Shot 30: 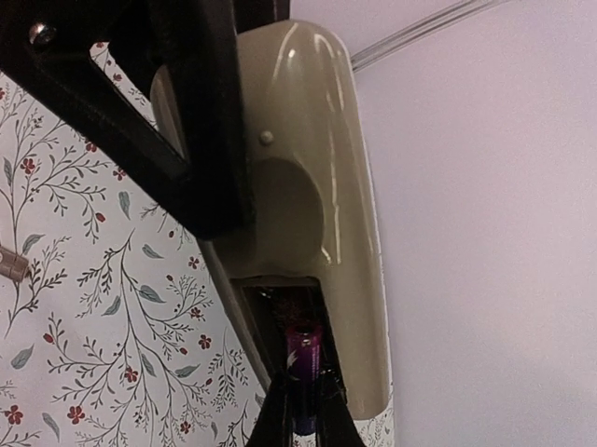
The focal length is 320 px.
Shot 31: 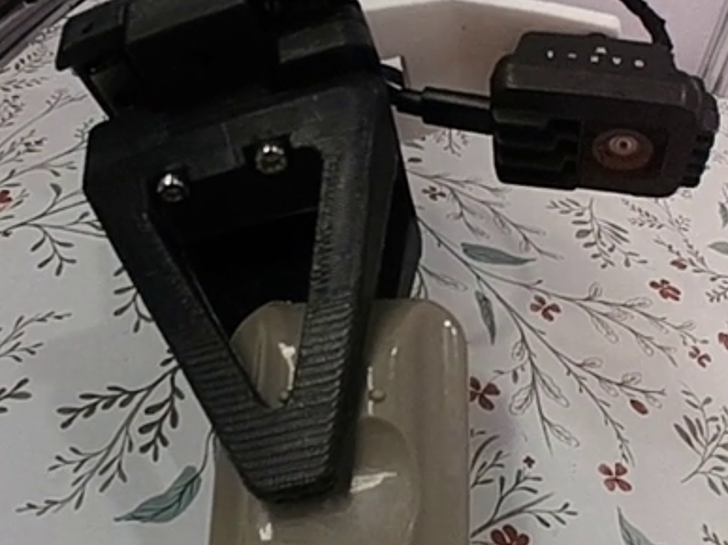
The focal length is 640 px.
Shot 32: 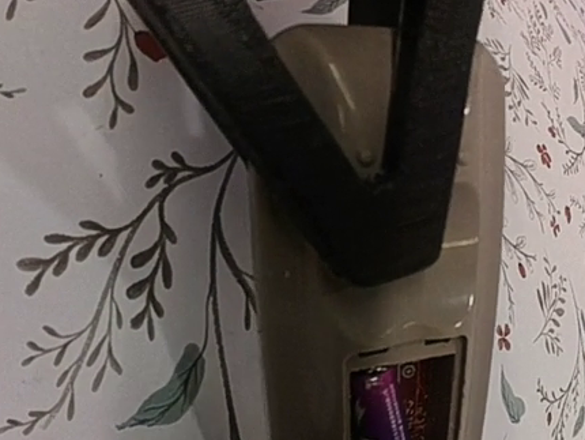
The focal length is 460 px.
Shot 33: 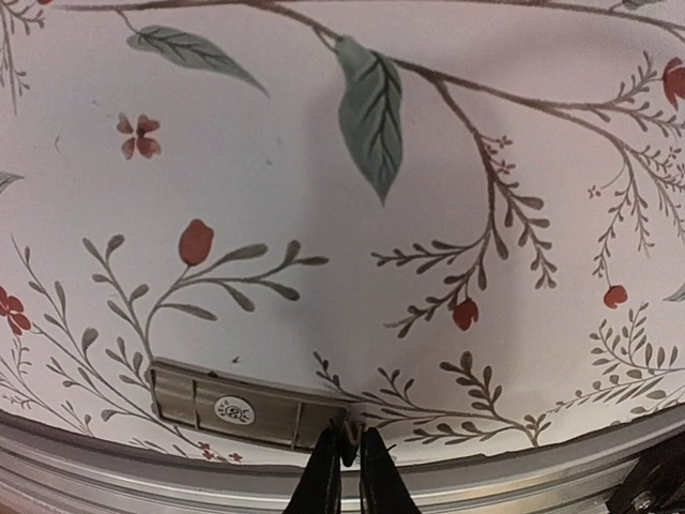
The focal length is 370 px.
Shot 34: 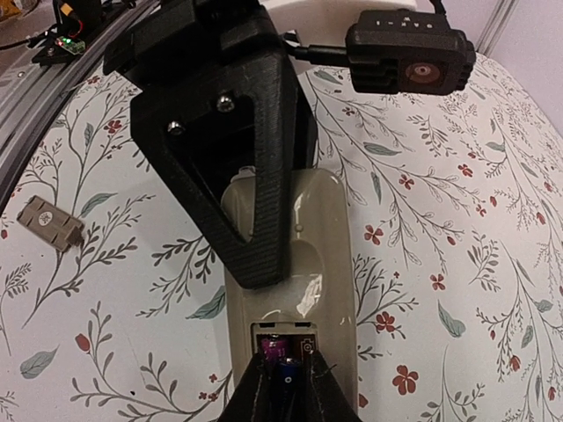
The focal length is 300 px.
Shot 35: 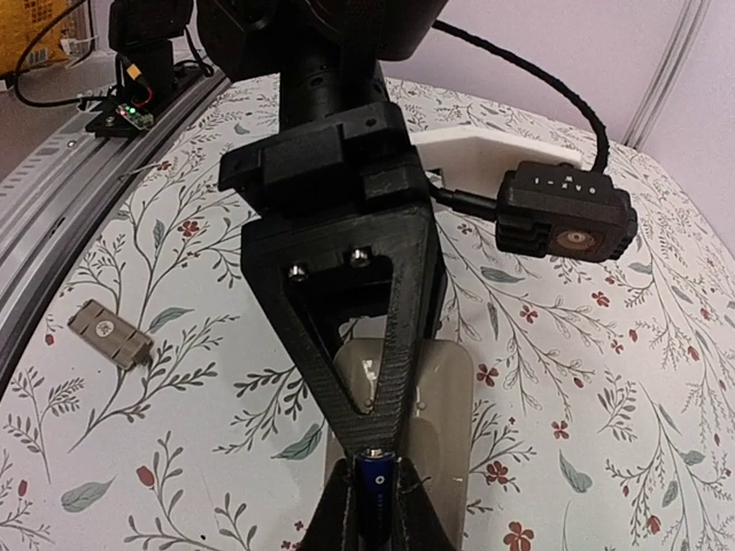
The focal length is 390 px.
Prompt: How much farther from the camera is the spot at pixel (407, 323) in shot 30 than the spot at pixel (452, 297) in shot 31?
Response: 370 millimetres.

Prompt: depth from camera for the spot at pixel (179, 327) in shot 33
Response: 82 millimetres.

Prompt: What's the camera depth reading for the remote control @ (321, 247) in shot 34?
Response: 100 millimetres.

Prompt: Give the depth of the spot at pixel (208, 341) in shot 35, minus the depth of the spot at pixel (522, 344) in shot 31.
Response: -42 millimetres.

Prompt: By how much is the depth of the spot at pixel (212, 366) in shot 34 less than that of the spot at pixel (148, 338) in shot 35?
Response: 56 millimetres.

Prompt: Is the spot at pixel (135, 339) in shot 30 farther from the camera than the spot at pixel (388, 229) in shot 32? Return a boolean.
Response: True

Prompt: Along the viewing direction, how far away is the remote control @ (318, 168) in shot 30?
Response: 62 millimetres.

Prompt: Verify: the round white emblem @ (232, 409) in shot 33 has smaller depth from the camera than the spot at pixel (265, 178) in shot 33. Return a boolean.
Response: False

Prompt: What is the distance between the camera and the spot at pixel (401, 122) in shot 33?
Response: 63 millimetres.

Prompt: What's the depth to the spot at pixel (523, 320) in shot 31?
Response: 250 millimetres.

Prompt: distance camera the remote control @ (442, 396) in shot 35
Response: 118 millimetres.

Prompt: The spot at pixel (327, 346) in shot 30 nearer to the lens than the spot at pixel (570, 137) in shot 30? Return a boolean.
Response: True

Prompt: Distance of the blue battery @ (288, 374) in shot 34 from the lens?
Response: 77 millimetres.

